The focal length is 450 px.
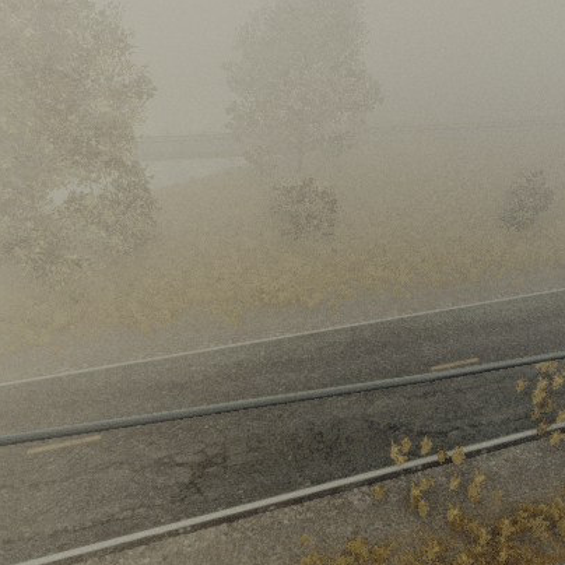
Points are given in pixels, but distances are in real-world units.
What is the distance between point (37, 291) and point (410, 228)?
863 inches

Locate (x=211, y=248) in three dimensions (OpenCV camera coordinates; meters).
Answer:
(-4.08, -2.02, 26.33)

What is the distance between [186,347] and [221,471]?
6504 millimetres

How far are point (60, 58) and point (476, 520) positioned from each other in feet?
73.2

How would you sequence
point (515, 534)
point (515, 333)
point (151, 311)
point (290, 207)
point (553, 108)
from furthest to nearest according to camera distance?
point (553, 108) > point (290, 207) > point (151, 311) > point (515, 333) > point (515, 534)

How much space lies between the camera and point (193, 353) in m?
19.1

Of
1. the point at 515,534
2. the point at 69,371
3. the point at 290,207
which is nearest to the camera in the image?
the point at 515,534

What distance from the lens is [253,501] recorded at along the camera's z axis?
13.6 metres

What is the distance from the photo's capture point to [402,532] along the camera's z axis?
12923 mm

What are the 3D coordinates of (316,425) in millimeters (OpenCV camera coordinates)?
(1230, 5030, 15756)

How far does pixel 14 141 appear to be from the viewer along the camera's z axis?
20954 mm

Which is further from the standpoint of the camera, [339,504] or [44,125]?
[44,125]

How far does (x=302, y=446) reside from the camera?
15079 mm

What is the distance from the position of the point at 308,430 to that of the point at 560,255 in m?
19.6

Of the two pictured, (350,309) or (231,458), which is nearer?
(231,458)

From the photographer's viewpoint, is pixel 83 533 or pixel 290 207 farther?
pixel 290 207

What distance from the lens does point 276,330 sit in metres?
20.5

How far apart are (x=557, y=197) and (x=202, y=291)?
92.0 ft

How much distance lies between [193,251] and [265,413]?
12531 millimetres

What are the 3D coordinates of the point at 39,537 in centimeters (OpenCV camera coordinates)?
(-670, 706, 1277)
